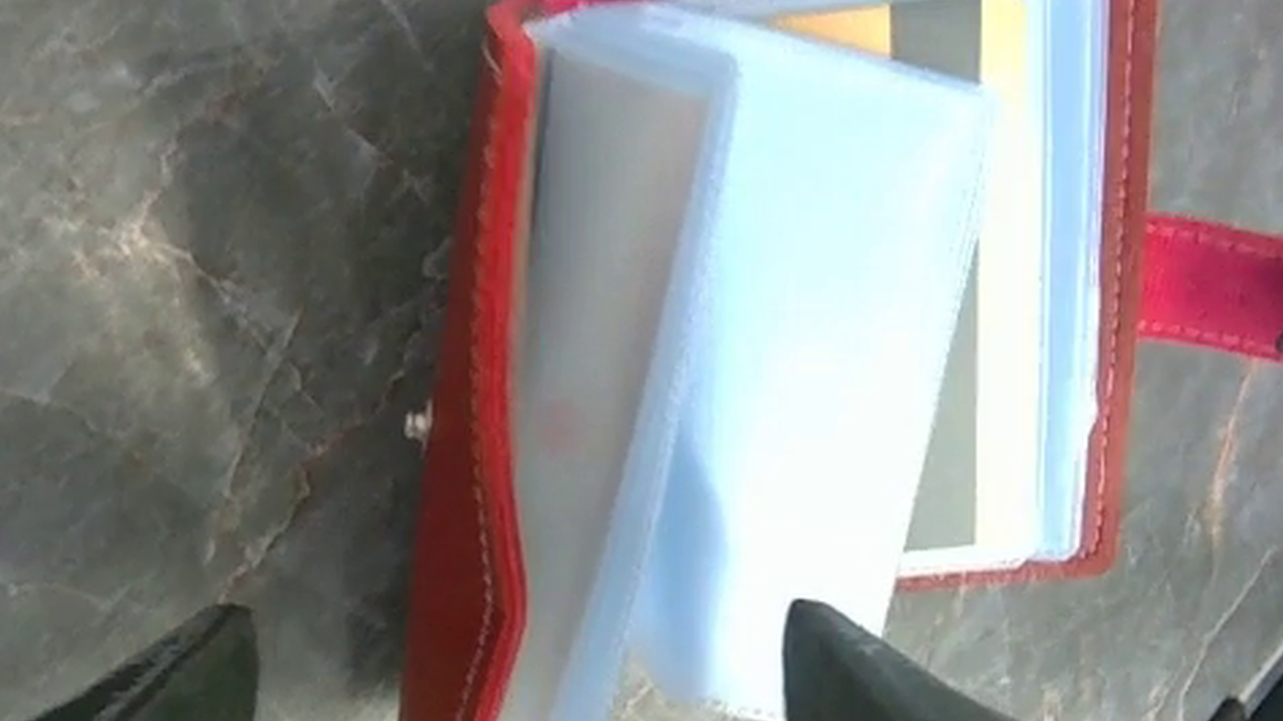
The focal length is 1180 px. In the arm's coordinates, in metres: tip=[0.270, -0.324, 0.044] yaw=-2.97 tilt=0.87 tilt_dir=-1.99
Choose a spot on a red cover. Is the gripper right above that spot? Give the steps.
Red cover: pixel (1227, 285)
Spot straight below the gripper: (516, 632)
Gap right in the picture ~ 0.106 m
Gap up in the picture ~ 0.042 m
Picture right, in the arm's axes = (cos(yaw), sin(yaw)) = (cos(-2.97), sin(-2.97)) = (-0.985, -0.171)
Picture up, in the arm's axes = (-sin(yaw), cos(yaw)) = (0.171, -0.985)
Move = gap right * picture right + gap up * picture up = 0.106 * (-0.985, -0.171) + 0.042 * (0.171, -0.985) = (-0.097, -0.059) m
New position = tip + move = (0.270, -0.324) + (-0.097, -0.059) = (0.173, -0.383) m
Distance to move = sqrt((-0.097)**2 + (-0.059)**2) = 0.114 m
Lined up (within 0.02 m)? 0.114 >= 0.02, so no
